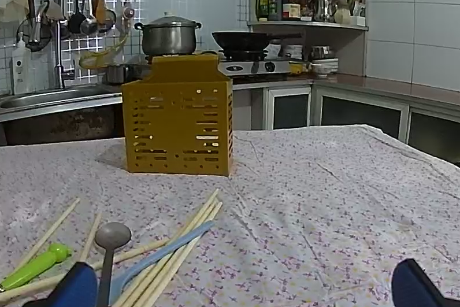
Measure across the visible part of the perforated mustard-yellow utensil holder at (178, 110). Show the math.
Real size ≈ 15.6 cm
Edges: (123, 114), (232, 114)
Apparent size = 232 - 123 = 109 px
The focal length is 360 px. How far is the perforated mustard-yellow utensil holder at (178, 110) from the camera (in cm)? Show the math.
Depth = focal length × real size / apparent size = 360 × 15.6 / 109 = 51.5 cm
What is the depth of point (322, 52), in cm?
219.9
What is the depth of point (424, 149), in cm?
140.4
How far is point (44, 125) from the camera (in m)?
1.11
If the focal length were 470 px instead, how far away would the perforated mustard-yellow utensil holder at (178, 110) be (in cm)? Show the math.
Depth = focal length × real size / apparent size = 470 × 15.6 / 109 = 67.3 cm
